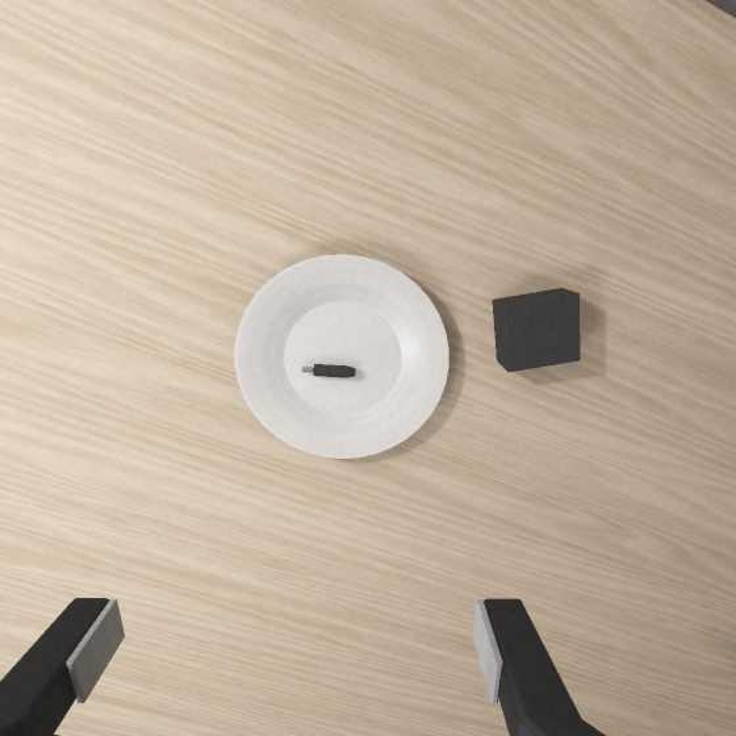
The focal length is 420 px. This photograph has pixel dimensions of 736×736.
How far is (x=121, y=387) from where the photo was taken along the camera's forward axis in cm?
38.8

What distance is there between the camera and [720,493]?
0.437m

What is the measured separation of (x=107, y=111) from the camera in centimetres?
31.7

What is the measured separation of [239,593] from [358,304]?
35.0cm

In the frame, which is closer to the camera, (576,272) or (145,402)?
(576,272)

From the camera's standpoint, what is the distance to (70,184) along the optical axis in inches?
13.10

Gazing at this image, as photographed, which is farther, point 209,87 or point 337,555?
point 337,555

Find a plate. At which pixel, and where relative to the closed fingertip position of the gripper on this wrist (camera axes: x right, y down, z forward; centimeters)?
[348, 331], offset (0.0, -9.2, 26.9)

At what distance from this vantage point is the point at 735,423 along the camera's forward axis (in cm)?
41.2

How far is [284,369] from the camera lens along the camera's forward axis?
0.381m

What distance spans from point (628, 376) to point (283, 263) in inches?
13.08

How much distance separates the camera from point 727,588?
0.479m

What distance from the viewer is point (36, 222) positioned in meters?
0.341

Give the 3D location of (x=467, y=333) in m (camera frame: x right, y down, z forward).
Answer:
(0.089, -0.031, 0.377)

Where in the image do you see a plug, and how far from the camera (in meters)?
(330,371), 0.371 meters

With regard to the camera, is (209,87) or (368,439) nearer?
(209,87)

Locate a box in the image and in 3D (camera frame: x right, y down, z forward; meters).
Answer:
[536,329], at (0.138, -0.032, 0.343)

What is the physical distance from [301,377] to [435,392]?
0.122m

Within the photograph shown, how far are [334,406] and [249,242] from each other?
0.162 metres

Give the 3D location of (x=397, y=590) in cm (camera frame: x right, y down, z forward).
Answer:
(3.3, 24.9, 47.1)
